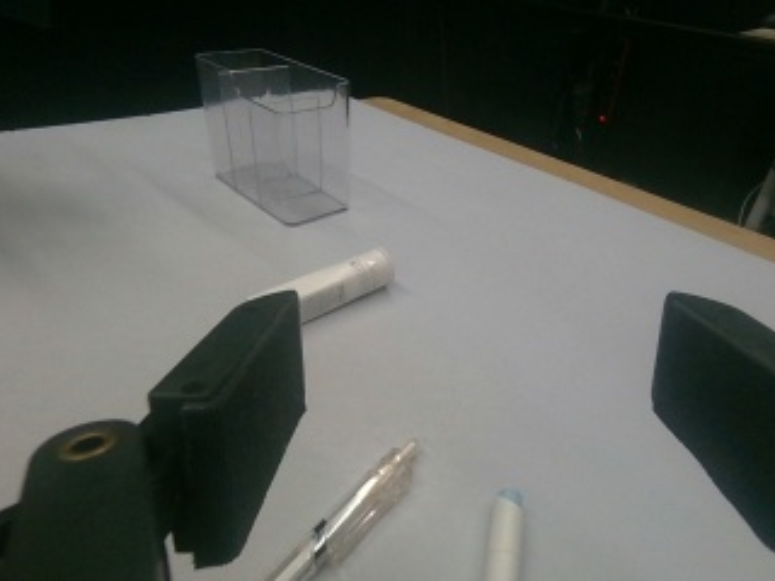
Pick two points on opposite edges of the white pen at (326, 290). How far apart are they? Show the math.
Real span ≈ 2.3 cm
Edge pixels: (319, 272), (333, 308)
Span in the image = √((333 − 319)² + (308 − 272)²) = 39 px
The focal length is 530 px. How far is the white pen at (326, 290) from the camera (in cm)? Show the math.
Distance = focal length × real span ÷ span in the image = 530 × 2.3 ÷ 39 = 31.3 cm
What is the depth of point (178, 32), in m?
1.071
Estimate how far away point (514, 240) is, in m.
0.412
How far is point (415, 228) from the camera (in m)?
0.417
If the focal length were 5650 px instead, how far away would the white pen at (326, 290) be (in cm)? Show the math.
Distance = focal length × real span ÷ span in the image = 5650 × 2.3 ÷ 39 = 333.2 cm
